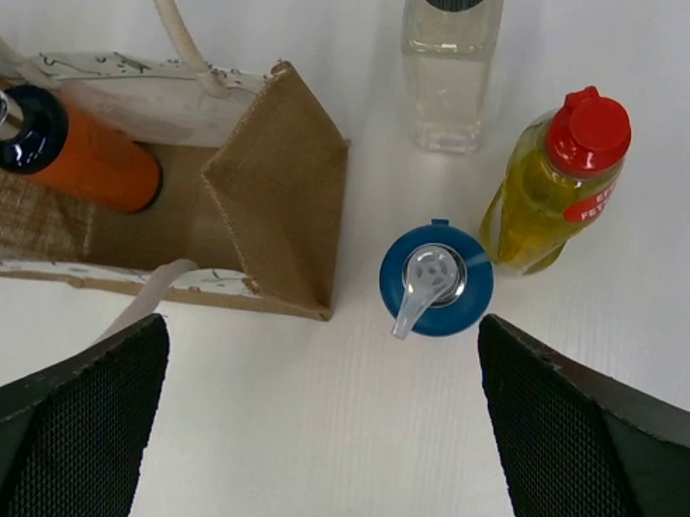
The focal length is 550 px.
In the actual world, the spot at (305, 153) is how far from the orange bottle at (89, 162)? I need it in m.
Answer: Roughly 0.144m.
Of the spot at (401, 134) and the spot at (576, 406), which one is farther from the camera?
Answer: That's the spot at (401, 134).
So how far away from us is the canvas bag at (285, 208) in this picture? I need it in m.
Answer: The camera is 0.360m from the canvas bag at (285, 208).
